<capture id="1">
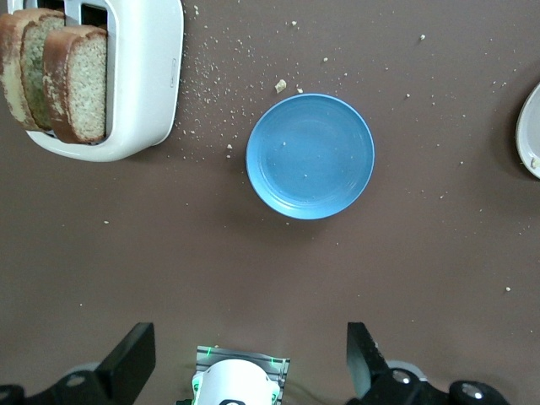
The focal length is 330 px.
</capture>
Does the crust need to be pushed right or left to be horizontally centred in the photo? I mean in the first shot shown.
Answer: right
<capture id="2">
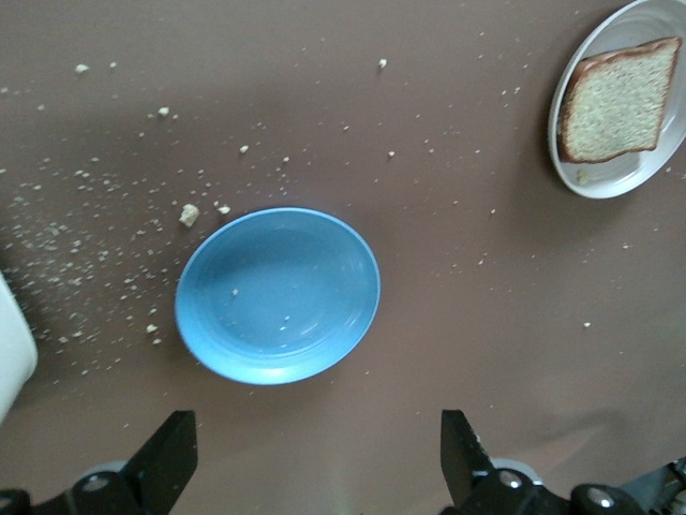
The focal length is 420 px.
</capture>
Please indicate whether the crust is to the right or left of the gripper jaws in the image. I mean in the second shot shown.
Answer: right
